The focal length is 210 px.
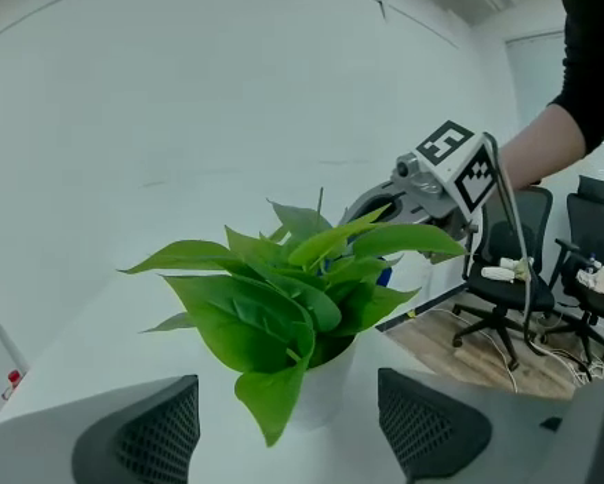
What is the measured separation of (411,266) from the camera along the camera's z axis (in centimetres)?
133.9

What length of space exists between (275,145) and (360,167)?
43.7 cm

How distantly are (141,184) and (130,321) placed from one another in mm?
543

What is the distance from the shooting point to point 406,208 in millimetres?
215

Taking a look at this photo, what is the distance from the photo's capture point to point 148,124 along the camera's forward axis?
63.4 centimetres

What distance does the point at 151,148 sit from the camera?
0.654 meters

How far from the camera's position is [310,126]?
889 millimetres

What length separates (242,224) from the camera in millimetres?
837

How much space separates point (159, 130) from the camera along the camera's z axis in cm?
65.5

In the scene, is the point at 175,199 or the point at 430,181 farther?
the point at 175,199

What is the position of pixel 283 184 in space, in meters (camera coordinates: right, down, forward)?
(-0.077, -0.247, 0.883)

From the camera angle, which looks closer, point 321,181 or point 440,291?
point 321,181

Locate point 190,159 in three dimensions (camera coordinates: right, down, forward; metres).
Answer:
(-0.412, -0.326, 0.722)

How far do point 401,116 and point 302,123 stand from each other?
0.634 m

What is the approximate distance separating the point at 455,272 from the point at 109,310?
7.814 feet

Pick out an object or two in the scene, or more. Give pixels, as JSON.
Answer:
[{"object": "white pot", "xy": [323, 390]}]

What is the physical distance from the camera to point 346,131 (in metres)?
0.962

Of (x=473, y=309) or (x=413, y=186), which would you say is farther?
(x=473, y=309)
